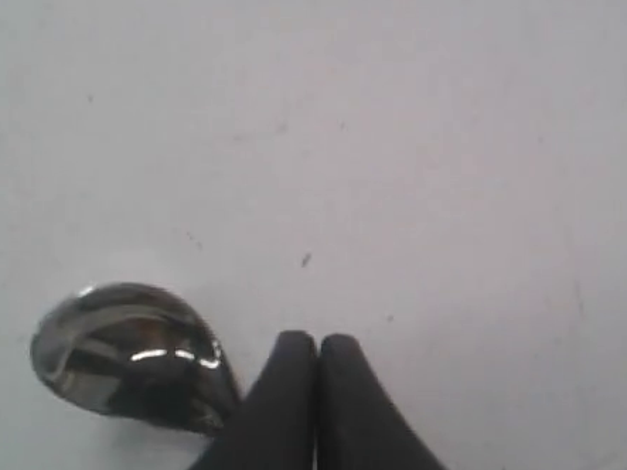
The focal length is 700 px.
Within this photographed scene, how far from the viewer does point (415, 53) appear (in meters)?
0.145

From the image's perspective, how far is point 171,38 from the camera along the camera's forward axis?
14.0cm

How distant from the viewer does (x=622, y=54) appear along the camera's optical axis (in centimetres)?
14.9

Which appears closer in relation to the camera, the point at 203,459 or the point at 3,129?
the point at 203,459

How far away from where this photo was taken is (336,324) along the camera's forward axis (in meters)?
0.148

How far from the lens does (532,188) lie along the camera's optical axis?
0.150 meters

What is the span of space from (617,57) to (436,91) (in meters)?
0.040

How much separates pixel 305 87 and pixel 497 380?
7.6 centimetres

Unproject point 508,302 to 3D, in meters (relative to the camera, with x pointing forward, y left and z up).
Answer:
(0.152, -0.043, -0.015)

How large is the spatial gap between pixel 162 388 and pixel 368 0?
0.087m

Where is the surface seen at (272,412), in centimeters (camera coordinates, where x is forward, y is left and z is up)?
(10.0, 0.6, -2.5)

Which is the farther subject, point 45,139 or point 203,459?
point 45,139

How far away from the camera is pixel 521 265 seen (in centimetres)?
15.1

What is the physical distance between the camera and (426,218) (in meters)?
0.148

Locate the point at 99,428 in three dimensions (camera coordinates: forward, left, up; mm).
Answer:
(145, 44, -40)

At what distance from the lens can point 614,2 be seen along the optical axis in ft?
0.485

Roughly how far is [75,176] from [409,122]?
6.9 cm

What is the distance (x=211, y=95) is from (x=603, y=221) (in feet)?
0.289

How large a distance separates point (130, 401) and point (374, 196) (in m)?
0.063

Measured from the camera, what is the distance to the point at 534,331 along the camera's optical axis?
0.153 m
